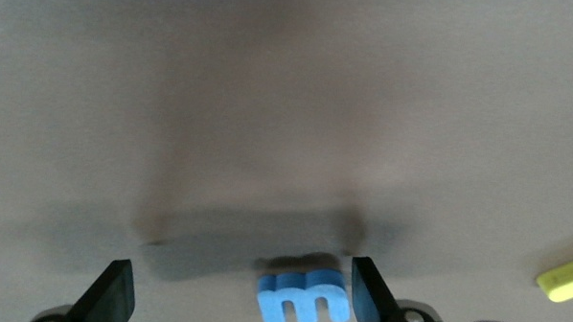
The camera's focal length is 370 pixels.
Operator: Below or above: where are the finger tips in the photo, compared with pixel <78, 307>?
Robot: above
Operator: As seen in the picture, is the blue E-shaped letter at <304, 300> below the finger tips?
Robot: yes
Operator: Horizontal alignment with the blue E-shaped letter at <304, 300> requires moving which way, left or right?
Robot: right
